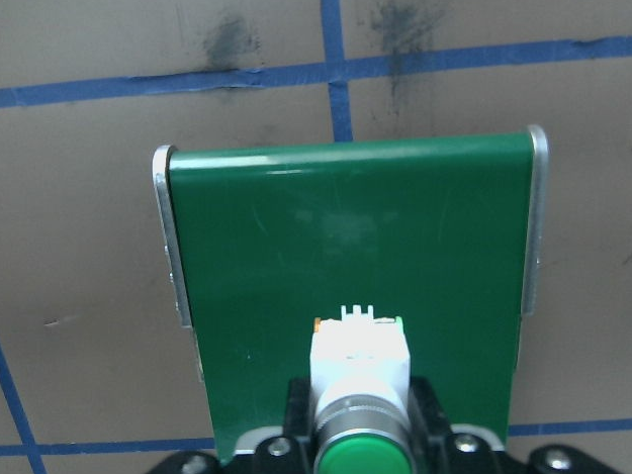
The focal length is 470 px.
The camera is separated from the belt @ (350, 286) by 8.3 inches.
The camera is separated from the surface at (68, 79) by 9.9 inches.
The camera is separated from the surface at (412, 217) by 7.8 inches.
